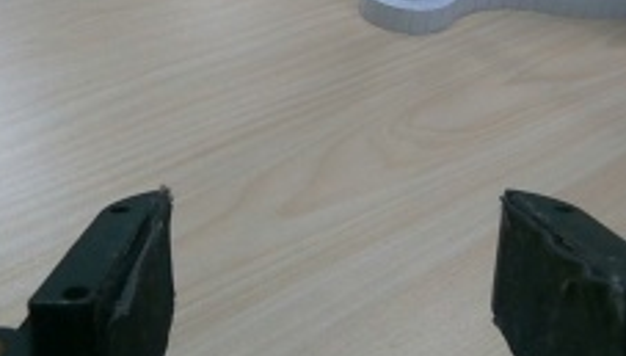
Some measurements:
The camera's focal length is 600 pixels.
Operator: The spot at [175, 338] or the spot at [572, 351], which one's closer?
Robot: the spot at [572, 351]
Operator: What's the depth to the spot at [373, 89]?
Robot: 308 mm
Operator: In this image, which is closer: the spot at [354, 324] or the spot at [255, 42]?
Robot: the spot at [354, 324]
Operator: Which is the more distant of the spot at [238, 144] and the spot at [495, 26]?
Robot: the spot at [495, 26]
